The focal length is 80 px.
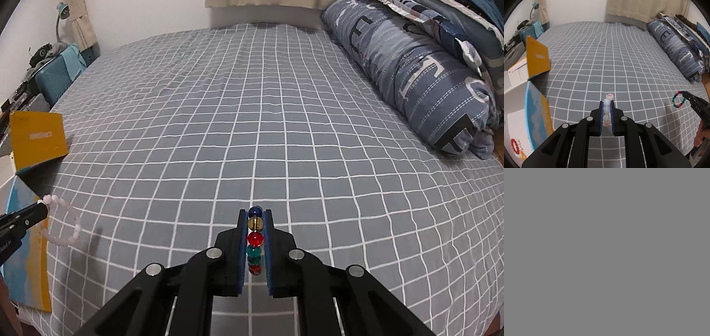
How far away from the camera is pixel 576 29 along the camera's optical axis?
65.1 centimetres

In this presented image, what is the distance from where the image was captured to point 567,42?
51.3 centimetres

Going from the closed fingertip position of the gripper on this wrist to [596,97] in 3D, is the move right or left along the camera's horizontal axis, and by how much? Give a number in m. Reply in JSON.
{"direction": "left", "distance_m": 0.031}

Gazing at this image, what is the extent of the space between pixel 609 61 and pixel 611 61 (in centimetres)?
1.3

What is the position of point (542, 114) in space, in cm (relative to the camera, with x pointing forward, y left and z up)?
(15.0, 17.2, -8.1)

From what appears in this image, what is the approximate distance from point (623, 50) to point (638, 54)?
0.109 m

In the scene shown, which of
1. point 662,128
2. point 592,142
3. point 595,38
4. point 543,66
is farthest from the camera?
point 595,38

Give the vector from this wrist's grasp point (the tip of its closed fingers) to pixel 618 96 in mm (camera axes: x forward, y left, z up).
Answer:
(136, -42, -4)

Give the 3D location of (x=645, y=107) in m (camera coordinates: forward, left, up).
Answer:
(0.248, -0.136, -0.078)

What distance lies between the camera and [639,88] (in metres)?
0.296

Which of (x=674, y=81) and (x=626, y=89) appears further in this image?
(x=674, y=81)

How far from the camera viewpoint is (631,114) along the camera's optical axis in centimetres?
23.0

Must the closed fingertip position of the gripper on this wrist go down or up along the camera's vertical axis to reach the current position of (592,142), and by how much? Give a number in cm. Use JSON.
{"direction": "down", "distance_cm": 12.4}

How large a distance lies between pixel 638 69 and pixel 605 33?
1.732 ft

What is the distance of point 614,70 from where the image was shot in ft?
1.145

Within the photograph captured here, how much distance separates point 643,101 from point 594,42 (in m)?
0.500

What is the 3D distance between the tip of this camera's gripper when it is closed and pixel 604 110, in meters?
0.016

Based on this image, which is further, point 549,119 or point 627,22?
point 627,22

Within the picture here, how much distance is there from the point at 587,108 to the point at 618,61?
27.5 centimetres

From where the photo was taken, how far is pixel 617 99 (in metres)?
0.257

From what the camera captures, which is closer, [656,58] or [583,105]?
[583,105]

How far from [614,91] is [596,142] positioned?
178mm

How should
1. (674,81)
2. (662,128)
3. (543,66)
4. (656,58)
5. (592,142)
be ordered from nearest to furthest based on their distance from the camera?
(592,142)
(662,128)
(543,66)
(674,81)
(656,58)

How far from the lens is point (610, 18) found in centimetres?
75.0

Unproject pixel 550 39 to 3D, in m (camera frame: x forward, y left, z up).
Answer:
(0.549, 0.567, 0.455)

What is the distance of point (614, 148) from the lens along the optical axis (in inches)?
6.53

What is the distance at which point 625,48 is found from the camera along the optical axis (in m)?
0.511
